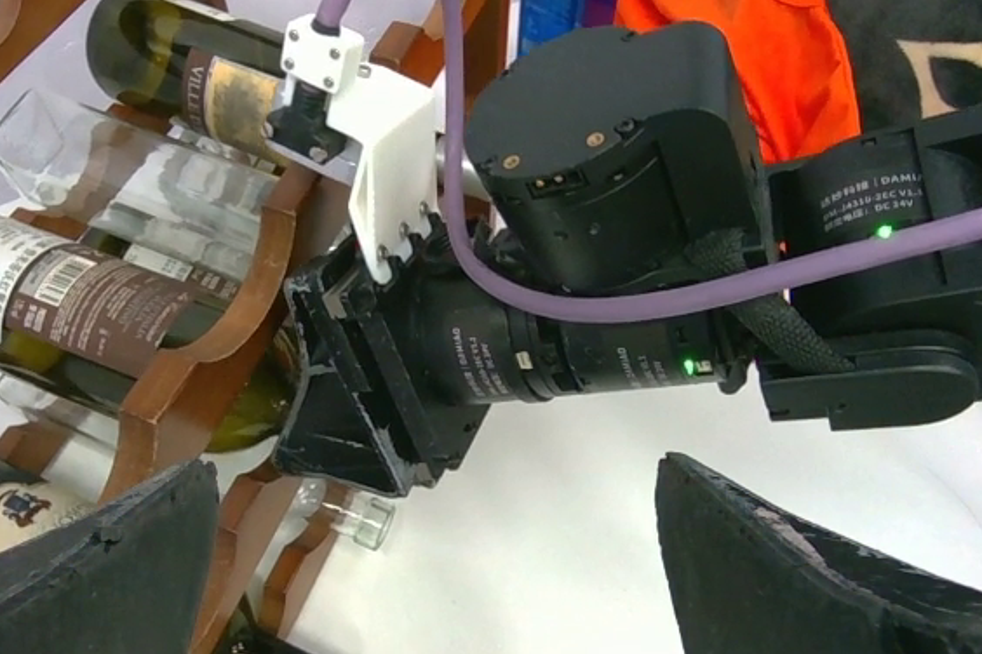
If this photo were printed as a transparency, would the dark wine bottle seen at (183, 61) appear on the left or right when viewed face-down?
right
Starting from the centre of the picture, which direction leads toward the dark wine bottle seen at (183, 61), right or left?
left
